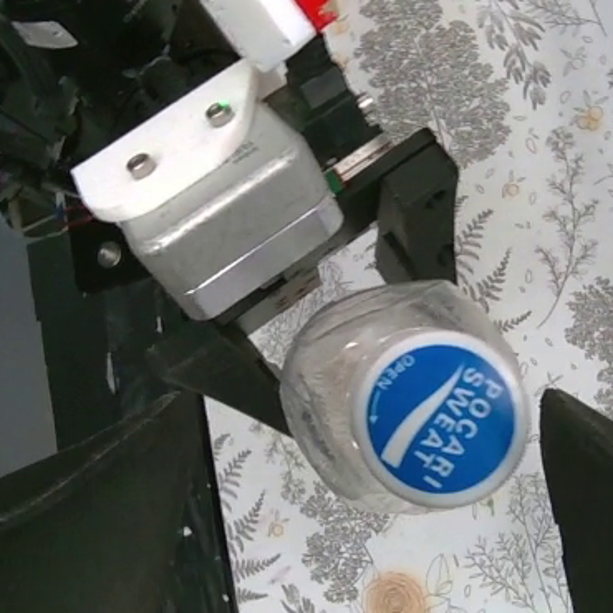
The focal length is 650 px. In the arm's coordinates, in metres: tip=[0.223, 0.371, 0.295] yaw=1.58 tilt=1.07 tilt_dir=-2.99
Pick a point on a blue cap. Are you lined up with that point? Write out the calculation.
Blue cap: pixel (441, 415)
Where the gripper would land, going straight down: (478, 427)
Gap right in the picture ≈ 0.022 m, after correcting for the viewing angle (in raw pixels, the point is left of the landing spot)
Gap up in the picture ≈ -0.003 m
Picture right, in the arm's axes = (cos(yaw), sin(yaw)) = (cos(1.58), sin(1.58)) = (-0.009, 1.000)
Picture up, in the arm's axes = (-sin(yaw), cos(yaw)) = (-1.000, -0.009)
Move = gap right · picture right + gap up · picture up = 0.022 · (-0.009, 1.000) + (-0.003) · (-1.000, -0.009) = (0.003, 0.022) m
New position = tip + move = (0.223, 0.371) + (0.003, 0.022) = (0.226, 0.393) m
Length of the move = √(0.003² + 0.022²) = 0.022 m
Lined up (within 0.02 m)? 0.022 ≥ 0.02, so no
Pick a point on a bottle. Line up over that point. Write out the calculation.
Bottle: pixel (403, 401)
Where the gripper would land, going straight down: (478, 427)
Gap right in the picture ≈ 0.016 m, after correcting for the viewing angle (in raw pixels, the point is left of the landing spot)
Gap up in the picture ≈ -0.001 m
Picture right, in the arm's axes = (cos(yaw), sin(yaw)) = (cos(1.58), sin(1.58)) = (-0.009, 1.000)
Picture up, in the arm's axes = (-sin(yaw), cos(yaw)) = (-1.000, -0.009)
Move = gap right · picture right + gap up · picture up = 0.016 · (-0.009, 1.000) + (-0.001) · (-1.000, -0.009) = (0.001, 0.016) m
New position = tip + move = (0.223, 0.371) + (0.001, 0.016) = (0.224, 0.387) m
Length of the move = √(0.001² + 0.016²) = 0.016 m
Already lined up (within 0.02 m)? 0.016 < 0.02, so yes
